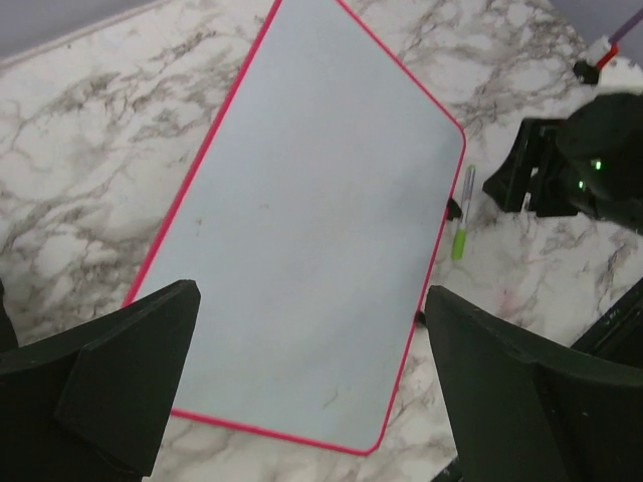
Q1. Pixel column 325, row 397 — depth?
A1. approximately 38.0 cm

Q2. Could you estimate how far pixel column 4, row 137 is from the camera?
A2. approximately 46.8 cm

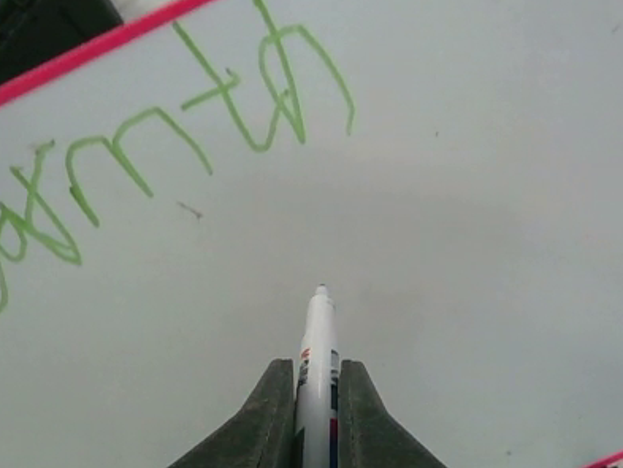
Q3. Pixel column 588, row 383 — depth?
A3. approximately 31.2 cm

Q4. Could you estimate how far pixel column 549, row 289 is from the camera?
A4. approximately 29.2 cm

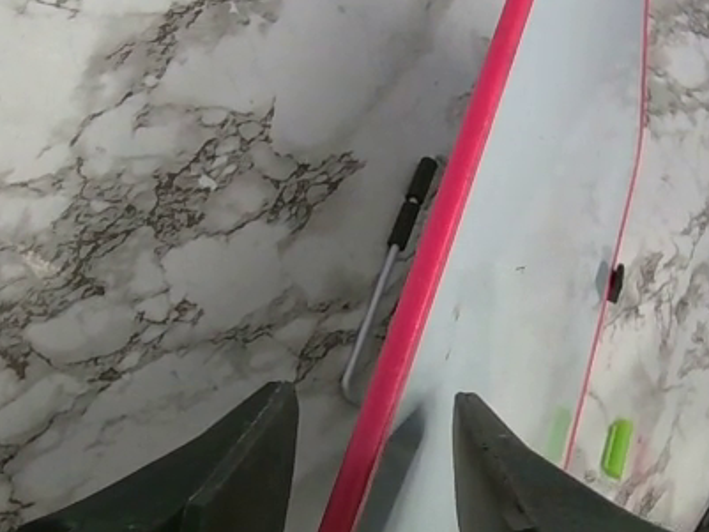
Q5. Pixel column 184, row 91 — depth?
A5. approximately 31.3 cm

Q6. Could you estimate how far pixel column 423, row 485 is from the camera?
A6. approximately 15.7 cm

